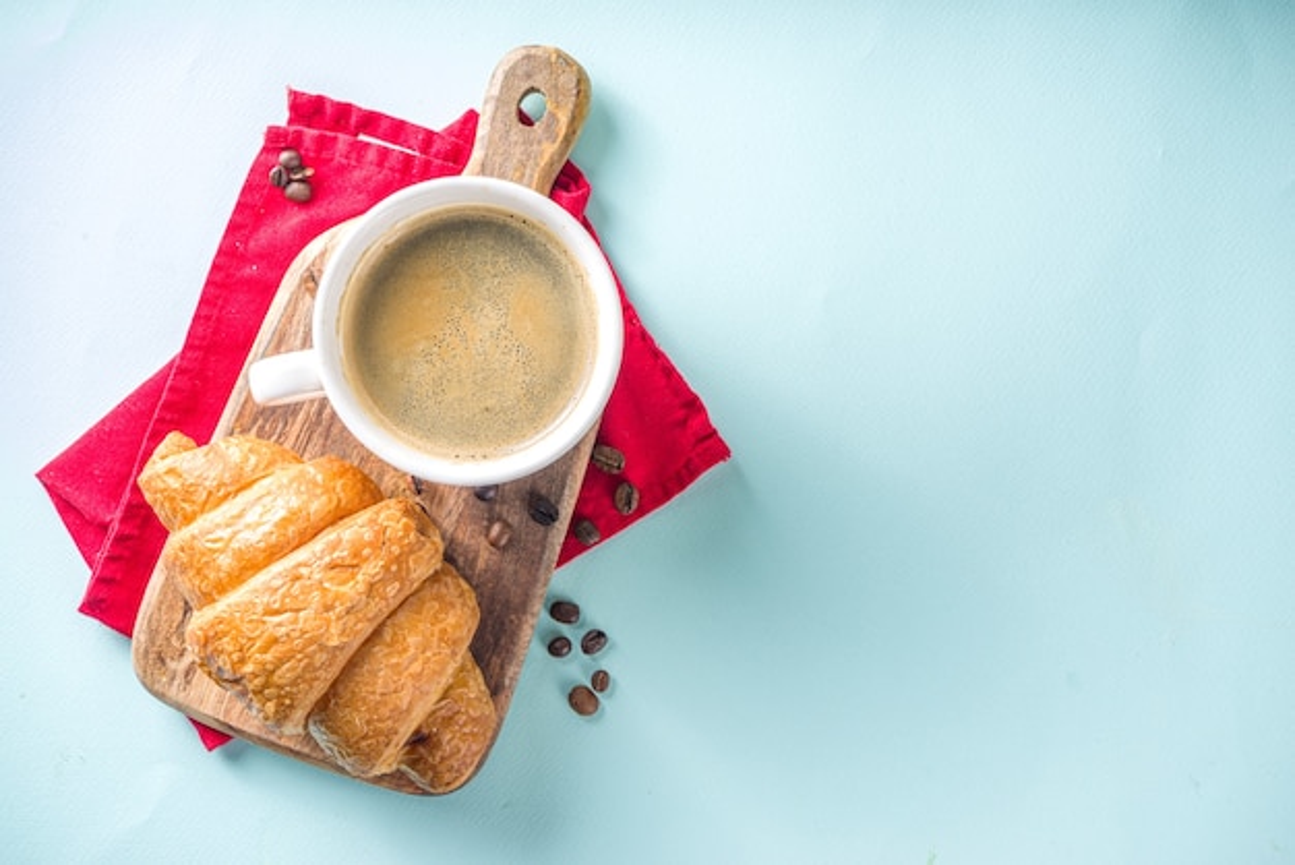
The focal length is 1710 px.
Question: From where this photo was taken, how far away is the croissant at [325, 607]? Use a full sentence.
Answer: The distance between the lens and the croissant at [325, 607] is 56 centimetres.

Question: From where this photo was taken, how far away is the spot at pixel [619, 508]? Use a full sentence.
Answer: The distance between the lens and the spot at pixel [619, 508] is 67 centimetres.

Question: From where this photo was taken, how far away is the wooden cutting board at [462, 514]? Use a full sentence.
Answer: The distance between the lens and the wooden cutting board at [462, 514] is 63 centimetres.

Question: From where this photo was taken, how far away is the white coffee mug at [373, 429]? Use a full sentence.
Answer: The distance between the lens and the white coffee mug at [373, 429] is 57 centimetres.

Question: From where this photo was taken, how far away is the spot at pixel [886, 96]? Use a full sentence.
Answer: The distance between the lens and the spot at pixel [886, 96] is 70 centimetres.

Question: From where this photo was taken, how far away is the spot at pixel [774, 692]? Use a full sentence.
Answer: The distance between the lens and the spot at pixel [774, 692] is 70 centimetres.

